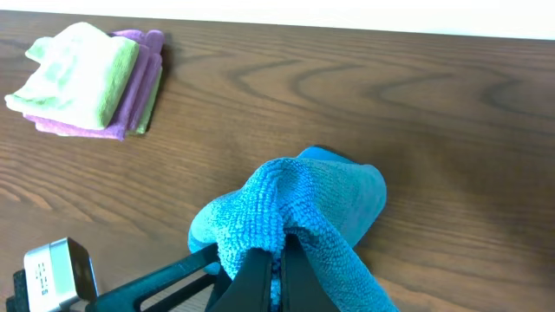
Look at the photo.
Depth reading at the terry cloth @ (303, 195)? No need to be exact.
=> Roughly 0.10 m.
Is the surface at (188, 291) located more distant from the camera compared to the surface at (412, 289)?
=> No.
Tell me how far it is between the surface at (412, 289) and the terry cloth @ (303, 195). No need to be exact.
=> Roughly 0.26 m.
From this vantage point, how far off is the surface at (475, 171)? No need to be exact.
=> Roughly 0.31 m.
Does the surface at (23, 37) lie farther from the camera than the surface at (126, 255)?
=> Yes.
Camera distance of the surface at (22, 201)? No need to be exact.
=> Roughly 0.41 m.
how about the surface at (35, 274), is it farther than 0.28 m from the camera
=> No.
